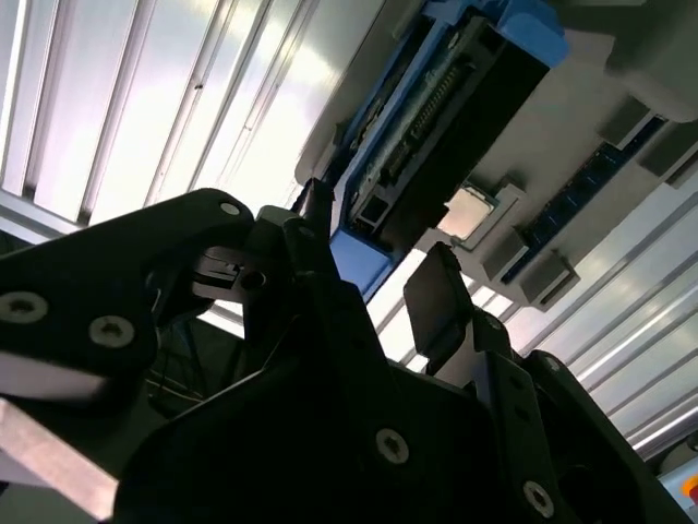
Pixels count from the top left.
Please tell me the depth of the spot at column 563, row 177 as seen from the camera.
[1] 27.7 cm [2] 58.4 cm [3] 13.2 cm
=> [1] 27.7 cm
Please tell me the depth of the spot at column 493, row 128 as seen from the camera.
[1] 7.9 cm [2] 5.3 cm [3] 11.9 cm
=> [3] 11.9 cm
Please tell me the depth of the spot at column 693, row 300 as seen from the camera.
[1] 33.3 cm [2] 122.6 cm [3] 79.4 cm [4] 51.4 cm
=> [1] 33.3 cm
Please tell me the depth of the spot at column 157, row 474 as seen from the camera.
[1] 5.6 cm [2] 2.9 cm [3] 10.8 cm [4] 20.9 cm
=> [1] 5.6 cm
